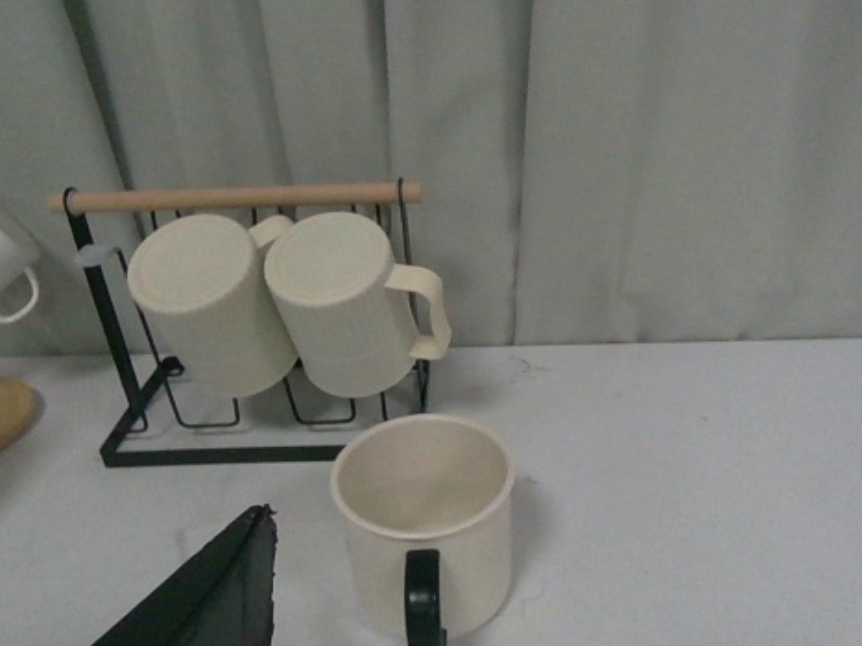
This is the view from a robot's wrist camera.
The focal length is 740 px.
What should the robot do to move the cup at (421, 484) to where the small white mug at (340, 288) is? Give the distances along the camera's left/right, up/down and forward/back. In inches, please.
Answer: left 1.7 inches, up 4.5 inches and back 0.8 inches
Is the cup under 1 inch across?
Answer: no
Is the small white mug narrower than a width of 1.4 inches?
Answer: no
